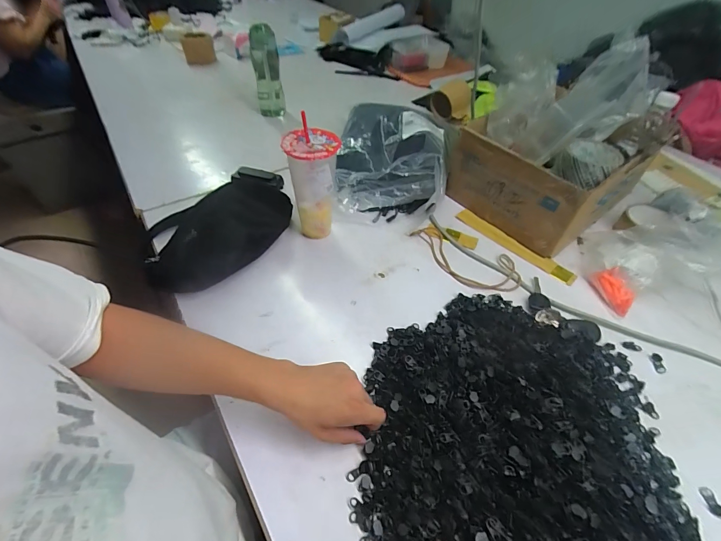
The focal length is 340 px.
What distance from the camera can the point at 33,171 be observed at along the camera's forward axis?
160.1cm

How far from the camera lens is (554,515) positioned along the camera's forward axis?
13.40 inches

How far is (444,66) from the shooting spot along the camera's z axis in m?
1.257

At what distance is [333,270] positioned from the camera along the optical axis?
595 millimetres

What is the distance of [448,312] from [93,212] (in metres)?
1.927

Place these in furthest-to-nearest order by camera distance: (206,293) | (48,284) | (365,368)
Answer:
(206,293) → (365,368) → (48,284)

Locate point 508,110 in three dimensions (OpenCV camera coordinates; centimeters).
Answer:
(27.6, -29.8, 64.0)

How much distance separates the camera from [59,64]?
142.5 cm

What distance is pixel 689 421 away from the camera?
1.457 ft

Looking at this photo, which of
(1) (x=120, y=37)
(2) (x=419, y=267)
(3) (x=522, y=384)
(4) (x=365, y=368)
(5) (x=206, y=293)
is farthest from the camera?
(1) (x=120, y=37)

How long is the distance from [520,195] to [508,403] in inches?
14.42

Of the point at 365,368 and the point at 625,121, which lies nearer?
the point at 365,368

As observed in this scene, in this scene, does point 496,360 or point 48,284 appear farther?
point 496,360

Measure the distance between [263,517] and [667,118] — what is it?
0.904 meters

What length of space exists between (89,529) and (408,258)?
0.509 metres

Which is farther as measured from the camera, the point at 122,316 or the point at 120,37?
the point at 120,37

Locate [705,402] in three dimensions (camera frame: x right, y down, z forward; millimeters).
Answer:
(463, 178, 461)

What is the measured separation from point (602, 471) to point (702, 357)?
0.299 m

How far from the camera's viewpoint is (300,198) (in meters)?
0.620

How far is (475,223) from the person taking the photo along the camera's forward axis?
0.689 meters

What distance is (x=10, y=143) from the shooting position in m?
1.535

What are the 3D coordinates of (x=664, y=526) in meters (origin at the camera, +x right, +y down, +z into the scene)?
(0.321, 0.270, 0.362)

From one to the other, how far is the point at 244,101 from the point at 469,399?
0.981 metres
